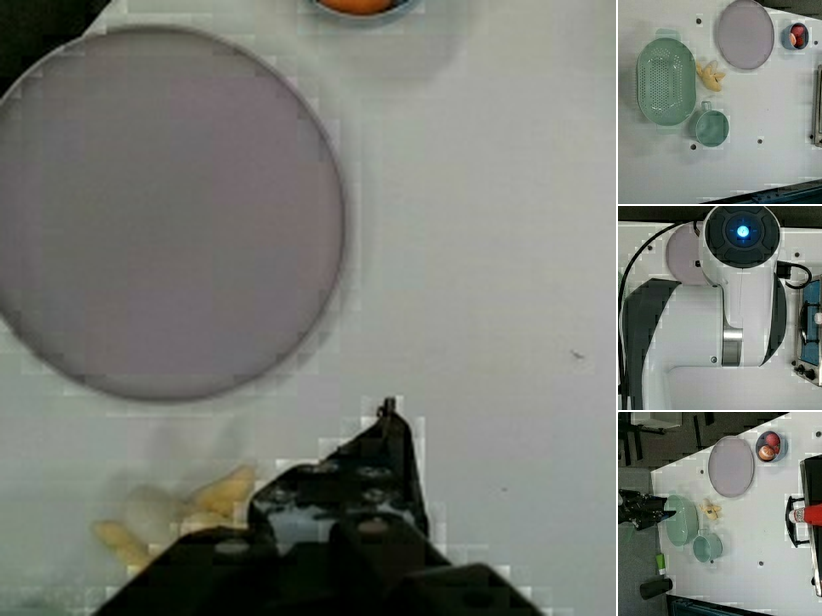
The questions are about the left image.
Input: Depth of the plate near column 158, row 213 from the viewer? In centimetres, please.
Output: 46.7 cm.
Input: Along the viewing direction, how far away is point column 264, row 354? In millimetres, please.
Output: 474 mm.
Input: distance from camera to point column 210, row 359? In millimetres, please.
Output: 472 mm.
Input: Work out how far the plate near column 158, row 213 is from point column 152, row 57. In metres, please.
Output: 0.086 m.
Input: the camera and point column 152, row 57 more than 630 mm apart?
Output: No.
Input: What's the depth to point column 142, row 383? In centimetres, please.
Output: 47.1 cm.
